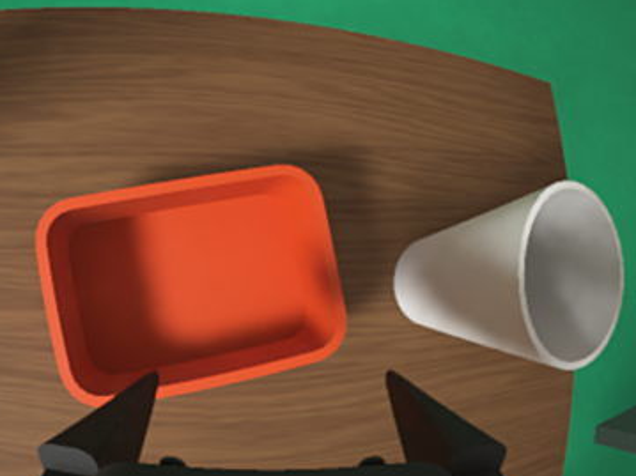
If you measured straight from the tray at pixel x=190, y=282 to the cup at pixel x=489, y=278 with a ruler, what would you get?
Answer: 14.2 cm
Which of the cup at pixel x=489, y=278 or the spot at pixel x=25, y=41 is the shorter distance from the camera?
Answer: the cup at pixel x=489, y=278
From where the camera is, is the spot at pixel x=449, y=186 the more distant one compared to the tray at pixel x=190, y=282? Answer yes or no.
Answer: yes
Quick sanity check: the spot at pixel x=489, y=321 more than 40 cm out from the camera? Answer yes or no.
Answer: no
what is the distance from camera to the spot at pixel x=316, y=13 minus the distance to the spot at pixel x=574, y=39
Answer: -41.4 cm
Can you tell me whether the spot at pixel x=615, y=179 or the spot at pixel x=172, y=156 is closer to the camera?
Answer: the spot at pixel x=172, y=156
